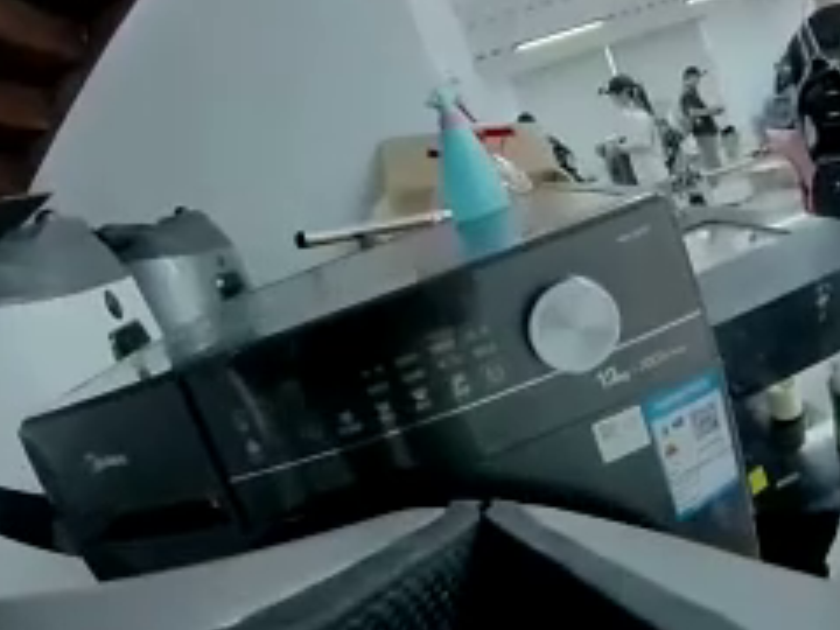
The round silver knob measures 62 millimetres across.
